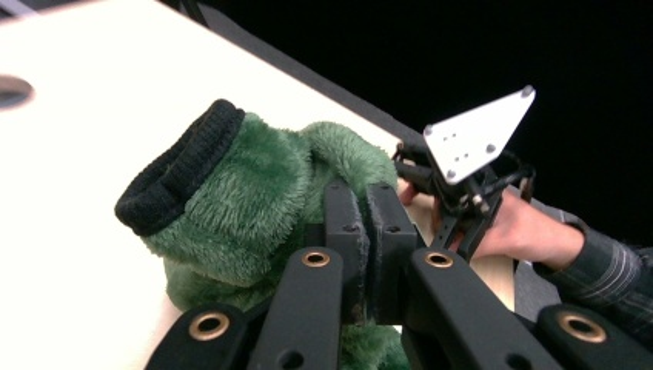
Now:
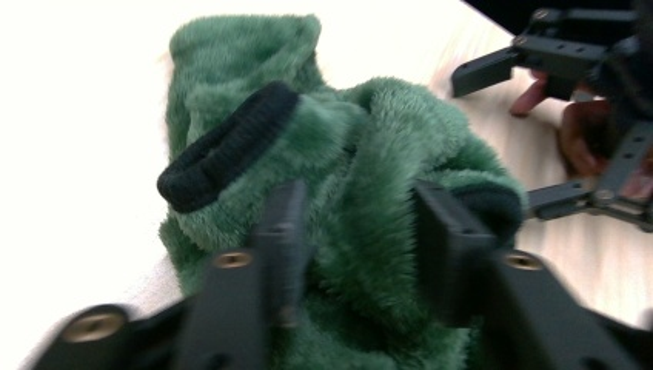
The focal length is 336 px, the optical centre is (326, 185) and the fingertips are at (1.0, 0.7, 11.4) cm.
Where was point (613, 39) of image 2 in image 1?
[433, 166]
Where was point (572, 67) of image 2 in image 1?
[418, 179]
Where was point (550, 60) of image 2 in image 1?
[407, 175]
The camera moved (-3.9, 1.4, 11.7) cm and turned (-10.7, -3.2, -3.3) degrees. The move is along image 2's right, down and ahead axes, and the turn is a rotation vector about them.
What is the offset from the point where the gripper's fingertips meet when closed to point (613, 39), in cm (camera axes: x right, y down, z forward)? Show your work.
In image 1: (433, 166)
Lens distortion: small
Corrected for the turn = (433, 166) rotated by (10.7, 3.2, 3.3) degrees = (460, 108)
Shift in x = 460 - 613 = -153 px
Pixels from centre = 460 - 326 = 134 px
Depth = (focal length · move right - pixels from centre · move ahead) / shift = (336 · (-3.9) - 134 · 11.7) / (-153) = (-1310.4 - 1567.8) / (-153) = -2878.2 / (-153) = 18.8 cm
Right of the camera ≈ 16.2 cm
Down from the camera ≈ -8.3 cm
Offset = (right, down, depth) - fingertips = (16.2, -8.3, 18.8) - (1.0, 0.7, 11.4) = (15.2, -9.0, 7.4) cm
Between the fingers? no
